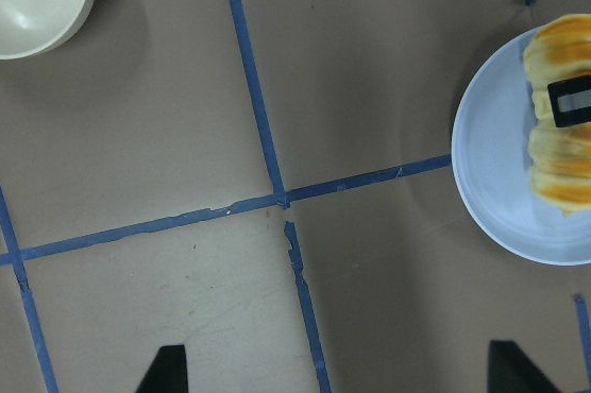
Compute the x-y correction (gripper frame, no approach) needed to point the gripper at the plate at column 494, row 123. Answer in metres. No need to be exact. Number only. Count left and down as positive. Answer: [-0.16, -0.08]
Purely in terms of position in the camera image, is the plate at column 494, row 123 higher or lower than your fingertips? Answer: Higher.
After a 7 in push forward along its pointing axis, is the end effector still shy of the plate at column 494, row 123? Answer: Yep.
